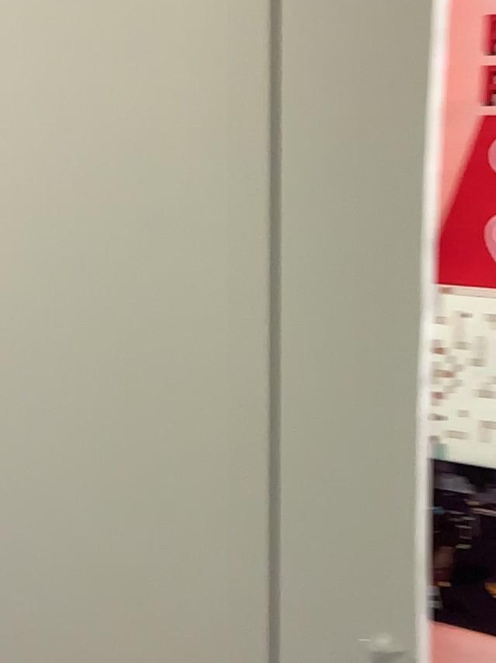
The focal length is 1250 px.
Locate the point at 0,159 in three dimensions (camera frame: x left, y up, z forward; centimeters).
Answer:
(14, 10, 71)

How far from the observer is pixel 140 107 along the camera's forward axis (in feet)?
2.15

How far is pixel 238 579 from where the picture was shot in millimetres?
672

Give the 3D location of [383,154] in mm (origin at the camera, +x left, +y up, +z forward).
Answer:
(-64, 83, 582)

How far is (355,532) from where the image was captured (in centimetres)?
63

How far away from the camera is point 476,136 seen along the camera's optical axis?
555mm

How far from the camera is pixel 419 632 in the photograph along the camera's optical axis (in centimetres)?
62

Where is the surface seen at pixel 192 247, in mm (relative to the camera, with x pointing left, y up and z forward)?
(29, 44, 655)

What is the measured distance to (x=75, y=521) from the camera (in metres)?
0.73

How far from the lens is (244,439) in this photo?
0.65m

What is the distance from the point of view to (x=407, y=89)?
57cm

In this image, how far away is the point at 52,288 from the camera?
0.71 meters
